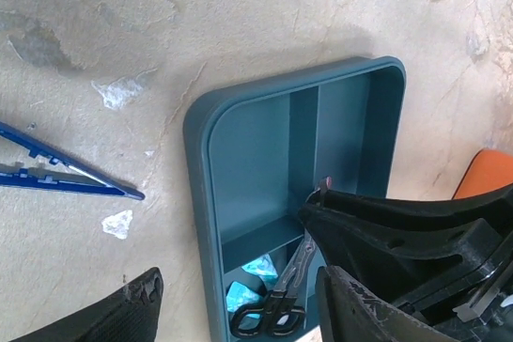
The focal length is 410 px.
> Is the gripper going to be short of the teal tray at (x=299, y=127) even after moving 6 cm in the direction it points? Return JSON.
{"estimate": true}
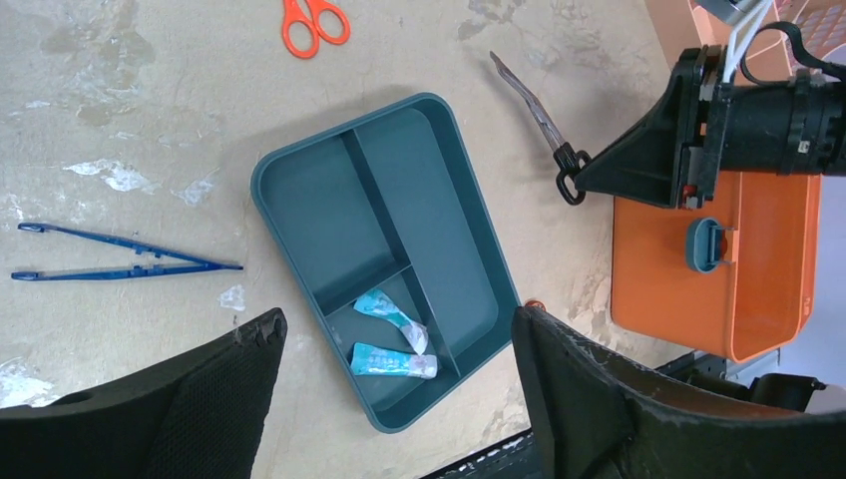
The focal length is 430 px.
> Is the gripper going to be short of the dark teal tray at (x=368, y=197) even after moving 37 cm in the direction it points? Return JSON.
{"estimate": false}
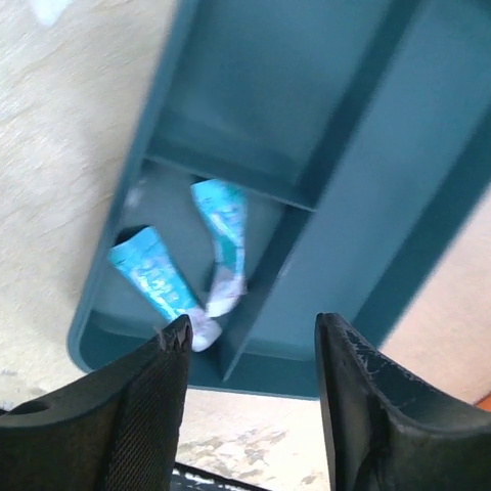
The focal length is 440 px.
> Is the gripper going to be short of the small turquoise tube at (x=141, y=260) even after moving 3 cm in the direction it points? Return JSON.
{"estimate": true}
